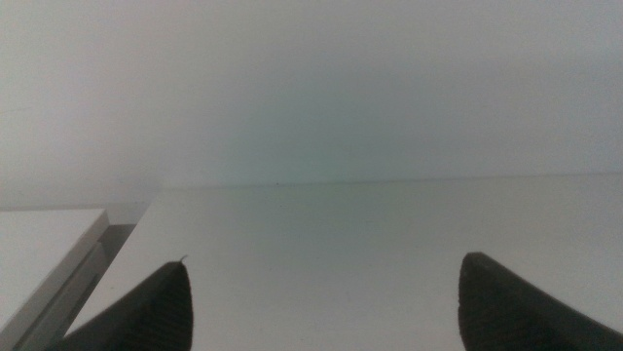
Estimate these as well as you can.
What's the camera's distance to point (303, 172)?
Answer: 0.652 meters
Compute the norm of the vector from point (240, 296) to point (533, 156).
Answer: 0.472 meters
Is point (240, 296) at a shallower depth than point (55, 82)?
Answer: yes
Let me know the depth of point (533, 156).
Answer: 0.647 meters
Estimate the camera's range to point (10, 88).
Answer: 0.593 meters
